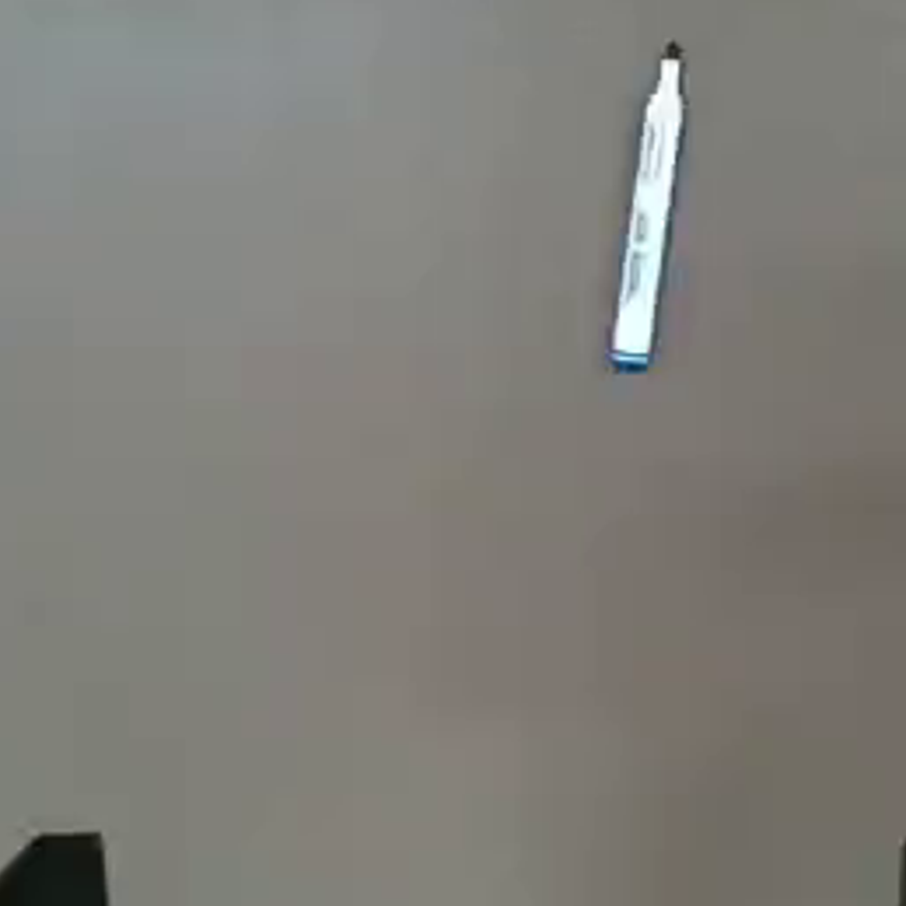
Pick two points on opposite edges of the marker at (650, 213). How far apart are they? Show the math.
True size ≈ 13.6 cm
Edges: (628, 370), (675, 48)
Apparent size = √((675 − 628)² + (370 − 48)²) = 325 px
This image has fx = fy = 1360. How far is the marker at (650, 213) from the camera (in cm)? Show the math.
Depth = focal length × true size ÷ apparent size = 1360 × 13.6 ÷ 325 = 56.9 cm
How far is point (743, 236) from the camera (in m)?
0.581
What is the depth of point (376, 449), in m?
0.602
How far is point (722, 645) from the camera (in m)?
0.616
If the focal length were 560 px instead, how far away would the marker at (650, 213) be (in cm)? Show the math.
Depth = focal length × true size ÷ apparent size = 560 × 13.6 ÷ 325 = 23.4 cm
